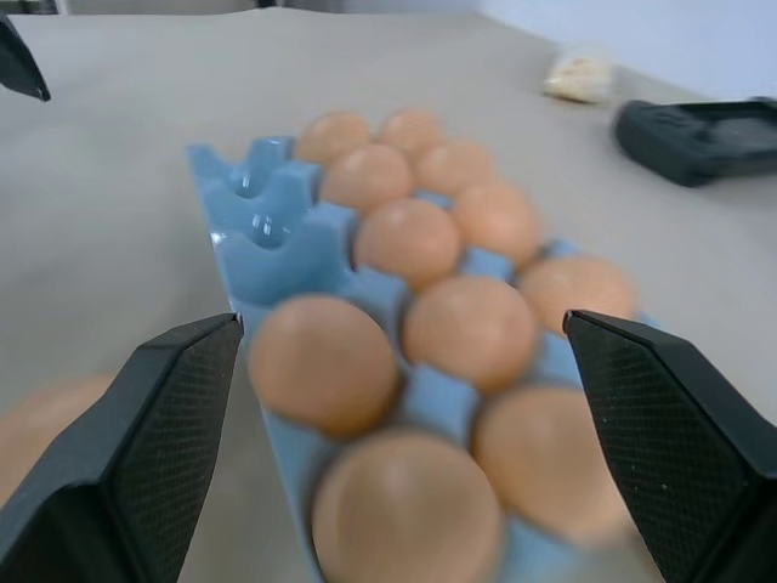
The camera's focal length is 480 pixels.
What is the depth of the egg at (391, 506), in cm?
10.9
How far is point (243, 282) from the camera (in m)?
0.181
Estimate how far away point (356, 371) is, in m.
0.130
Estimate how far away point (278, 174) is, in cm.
23.5
